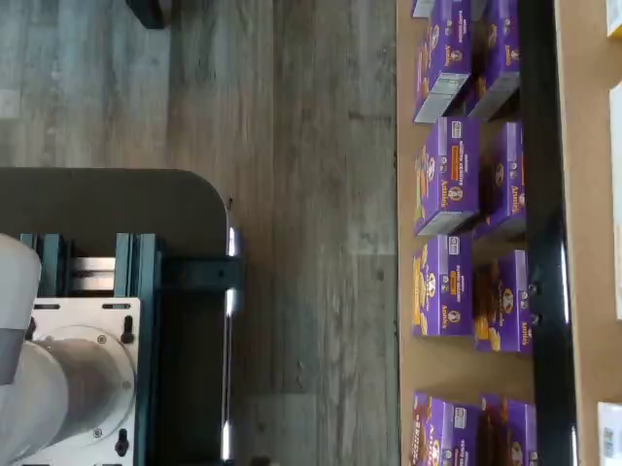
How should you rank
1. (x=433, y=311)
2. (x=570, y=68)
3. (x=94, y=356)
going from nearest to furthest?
(x=570, y=68), (x=94, y=356), (x=433, y=311)

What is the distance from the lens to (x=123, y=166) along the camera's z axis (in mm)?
1090

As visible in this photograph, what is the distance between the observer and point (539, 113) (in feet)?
1.29

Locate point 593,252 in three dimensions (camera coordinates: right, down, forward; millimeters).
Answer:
(159, 5, 342)

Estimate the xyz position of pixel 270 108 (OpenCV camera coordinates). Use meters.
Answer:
(-0.093, -0.258, 1.116)

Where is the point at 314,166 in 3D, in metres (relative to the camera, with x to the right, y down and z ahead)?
(-0.009, -0.145, 1.099)

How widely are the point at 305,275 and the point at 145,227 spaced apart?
0.40 metres

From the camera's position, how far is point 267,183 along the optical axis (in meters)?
1.09

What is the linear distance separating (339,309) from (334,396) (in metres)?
0.15

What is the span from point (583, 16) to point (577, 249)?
0.485 ft

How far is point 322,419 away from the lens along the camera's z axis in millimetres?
1020

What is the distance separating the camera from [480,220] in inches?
37.04

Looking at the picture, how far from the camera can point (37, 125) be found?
1100 millimetres

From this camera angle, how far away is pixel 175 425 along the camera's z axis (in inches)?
26.99

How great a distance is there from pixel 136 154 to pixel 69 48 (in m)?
0.25

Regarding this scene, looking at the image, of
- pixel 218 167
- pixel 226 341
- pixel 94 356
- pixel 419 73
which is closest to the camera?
pixel 94 356

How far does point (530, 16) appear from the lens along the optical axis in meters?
0.41

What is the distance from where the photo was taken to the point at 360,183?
1095 mm

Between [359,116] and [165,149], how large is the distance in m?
0.37

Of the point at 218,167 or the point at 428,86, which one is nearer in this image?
the point at 428,86

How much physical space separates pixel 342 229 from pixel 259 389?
322 millimetres

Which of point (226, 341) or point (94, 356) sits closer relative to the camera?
point (94, 356)
